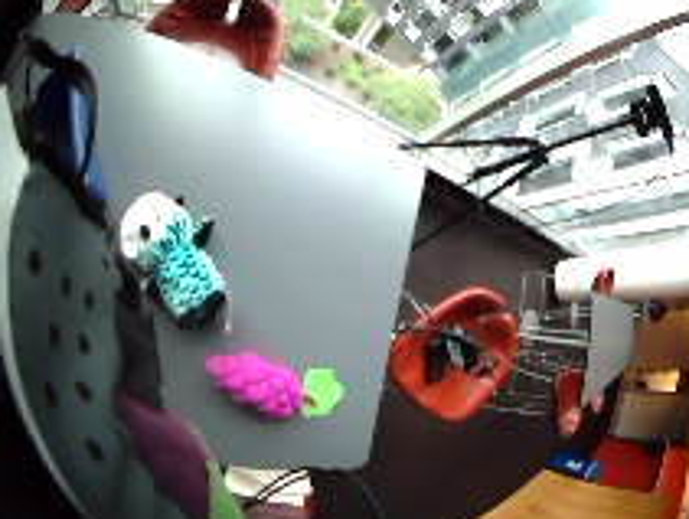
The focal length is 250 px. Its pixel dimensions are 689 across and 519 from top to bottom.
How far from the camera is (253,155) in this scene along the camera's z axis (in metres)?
0.321

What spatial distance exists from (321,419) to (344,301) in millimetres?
181

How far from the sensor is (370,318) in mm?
376

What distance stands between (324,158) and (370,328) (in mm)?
262

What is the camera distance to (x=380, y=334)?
0.380m

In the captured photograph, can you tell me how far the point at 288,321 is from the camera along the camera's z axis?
1.100 ft

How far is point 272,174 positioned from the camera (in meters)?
0.331

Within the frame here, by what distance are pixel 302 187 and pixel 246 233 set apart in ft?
0.318

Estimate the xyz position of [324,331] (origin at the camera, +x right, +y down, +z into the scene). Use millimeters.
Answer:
(-30, 100, 352)

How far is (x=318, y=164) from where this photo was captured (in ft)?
1.153

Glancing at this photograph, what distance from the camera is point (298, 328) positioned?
0.340 meters

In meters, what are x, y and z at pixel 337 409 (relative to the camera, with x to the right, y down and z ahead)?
(-0.022, 0.224, 0.353)

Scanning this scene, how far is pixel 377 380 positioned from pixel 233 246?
0.920ft

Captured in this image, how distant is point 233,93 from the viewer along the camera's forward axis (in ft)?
1.011

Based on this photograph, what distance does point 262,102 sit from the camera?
12.71 inches

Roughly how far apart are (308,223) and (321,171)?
0.079 meters

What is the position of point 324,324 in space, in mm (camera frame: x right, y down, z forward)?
(-29, 90, 352)

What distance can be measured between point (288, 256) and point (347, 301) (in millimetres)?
104
